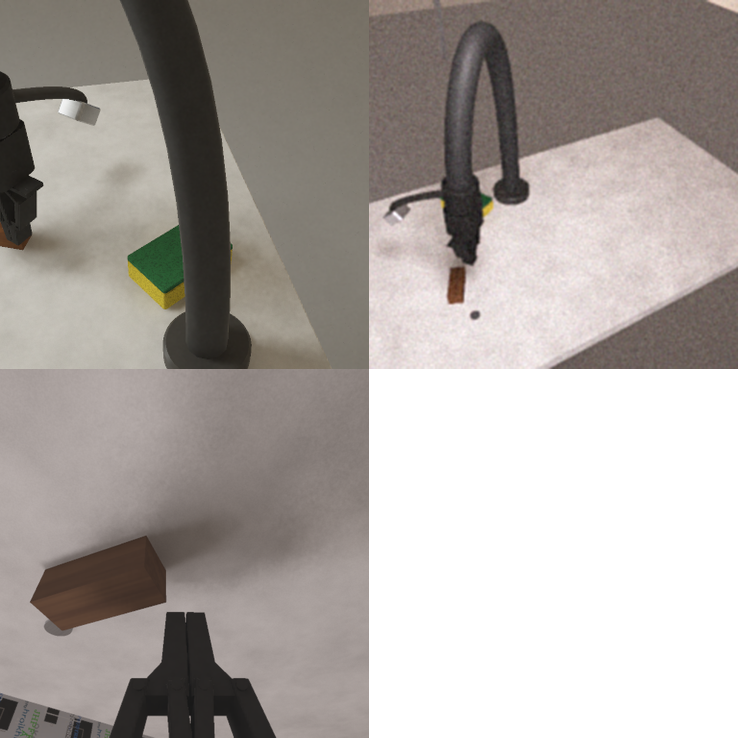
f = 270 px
Q: How much is the distance from the block at (102,585) to the coin at (54,629)? Reply in plain English.
A: distance from the block at (102,585) to the coin at (54,629) is roughly 90 millimetres
Q: What's the range from the camera to the coin at (54,629)? Reply in plain English.
A: The z-distance from the camera to the coin at (54,629) is 196 millimetres.
Q: What's the depth to the block at (102,585)? Reply in plain English.
A: The camera depth at the block at (102,585) is 136 millimetres.
Q: Estimate depth: the spot at pixel (137,549). Reply in plain English.
A: Looking through the camera, the spot at pixel (137,549) is about 142 millimetres away.
Q: Can you tell if the spot at pixel (314,444) is closer to the camera than the spot at pixel (300,556)?
A: Yes.
